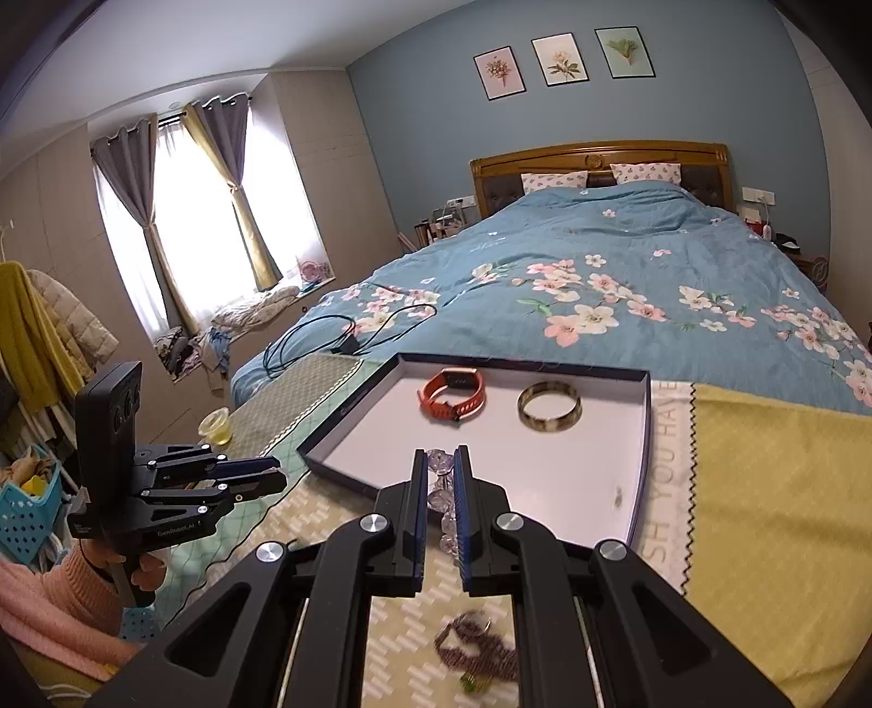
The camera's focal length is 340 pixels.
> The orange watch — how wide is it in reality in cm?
7.0
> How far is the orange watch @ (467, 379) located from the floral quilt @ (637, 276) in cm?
65.7
